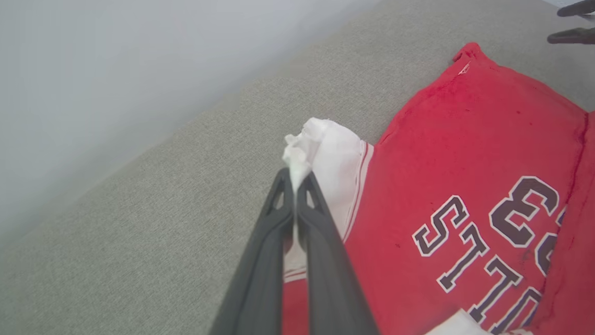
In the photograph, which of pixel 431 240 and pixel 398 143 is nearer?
pixel 431 240

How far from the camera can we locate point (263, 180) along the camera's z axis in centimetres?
28.4

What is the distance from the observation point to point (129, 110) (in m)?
0.445

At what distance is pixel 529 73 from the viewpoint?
32.5 cm

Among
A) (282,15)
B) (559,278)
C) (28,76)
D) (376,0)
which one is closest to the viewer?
(559,278)

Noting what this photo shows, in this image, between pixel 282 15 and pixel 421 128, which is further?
pixel 282 15

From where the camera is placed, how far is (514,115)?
0.286 m

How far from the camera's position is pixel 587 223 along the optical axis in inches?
8.78

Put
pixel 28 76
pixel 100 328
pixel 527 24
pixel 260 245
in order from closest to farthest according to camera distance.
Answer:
1. pixel 260 245
2. pixel 100 328
3. pixel 28 76
4. pixel 527 24

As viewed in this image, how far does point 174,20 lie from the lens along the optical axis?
39.4 cm

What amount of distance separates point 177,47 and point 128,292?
372 mm

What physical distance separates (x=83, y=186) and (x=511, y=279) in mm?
650

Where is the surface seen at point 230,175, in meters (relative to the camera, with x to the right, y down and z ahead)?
(-0.076, 0.009, 0.294)

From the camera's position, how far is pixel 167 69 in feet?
1.446

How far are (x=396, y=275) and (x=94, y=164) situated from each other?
20.86 inches

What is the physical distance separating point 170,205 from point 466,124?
1.146ft

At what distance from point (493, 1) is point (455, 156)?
0.370 m

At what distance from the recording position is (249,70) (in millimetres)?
557

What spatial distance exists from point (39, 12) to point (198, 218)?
317 millimetres

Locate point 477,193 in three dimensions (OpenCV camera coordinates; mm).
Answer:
(182, 26, 250)

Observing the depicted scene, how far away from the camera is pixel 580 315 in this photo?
191 mm

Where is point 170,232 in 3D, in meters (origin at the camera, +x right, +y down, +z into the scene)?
(-0.131, 0.067, 0.270)

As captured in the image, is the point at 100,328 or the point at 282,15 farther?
the point at 282,15
